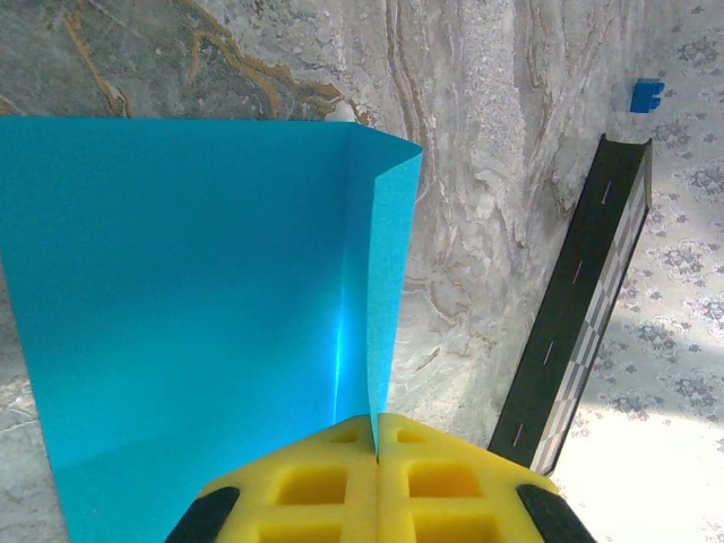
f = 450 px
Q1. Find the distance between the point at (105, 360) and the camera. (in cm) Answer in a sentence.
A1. In camera coordinates, the point at (105, 360) has a depth of 10 centimetres.

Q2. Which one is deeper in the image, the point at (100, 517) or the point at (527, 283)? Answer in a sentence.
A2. As for the point at (527, 283) and the point at (100, 517), the farther away is the point at (527, 283).

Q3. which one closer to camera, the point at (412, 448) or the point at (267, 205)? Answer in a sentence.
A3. The nearer to the camera, of the point at (412, 448) and the point at (267, 205), is the point at (412, 448).

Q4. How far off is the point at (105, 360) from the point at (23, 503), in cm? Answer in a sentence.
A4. Taking depth into account, the point at (23, 503) and the point at (105, 360) are 4 centimetres apart.

